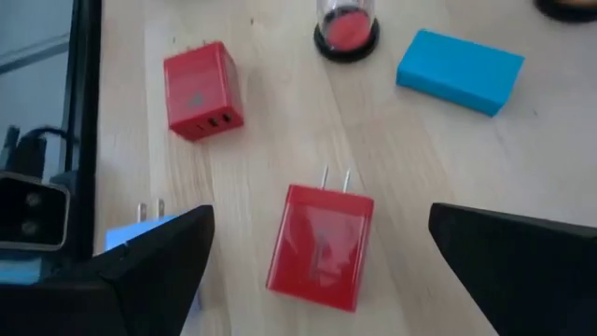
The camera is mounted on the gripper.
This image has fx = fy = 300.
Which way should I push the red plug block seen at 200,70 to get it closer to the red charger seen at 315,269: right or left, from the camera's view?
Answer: right
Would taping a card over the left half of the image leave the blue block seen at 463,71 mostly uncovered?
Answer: yes
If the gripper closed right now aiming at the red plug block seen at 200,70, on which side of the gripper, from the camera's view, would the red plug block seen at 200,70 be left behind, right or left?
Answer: left
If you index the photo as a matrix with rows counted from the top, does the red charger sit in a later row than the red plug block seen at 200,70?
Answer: yes
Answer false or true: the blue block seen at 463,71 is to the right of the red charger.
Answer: true
